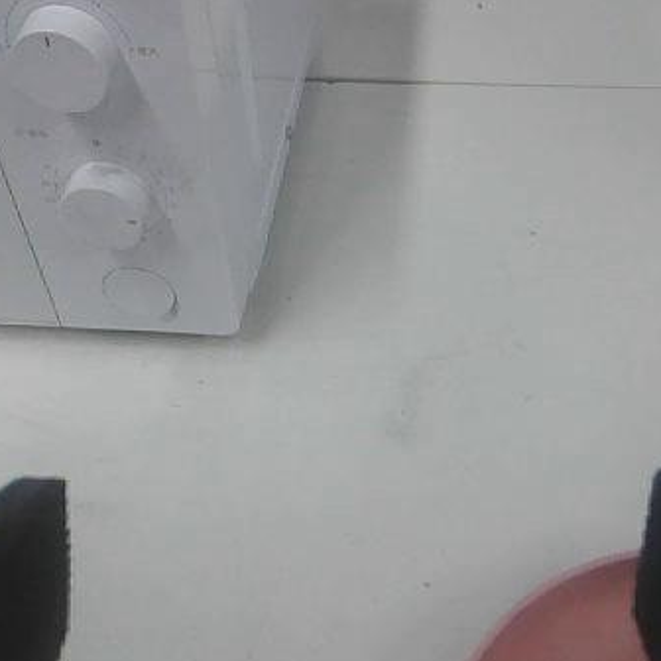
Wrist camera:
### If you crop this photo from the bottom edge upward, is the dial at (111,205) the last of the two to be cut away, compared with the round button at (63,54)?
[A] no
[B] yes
A

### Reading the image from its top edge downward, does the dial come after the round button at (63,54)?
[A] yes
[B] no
A

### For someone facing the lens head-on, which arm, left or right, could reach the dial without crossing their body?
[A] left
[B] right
B

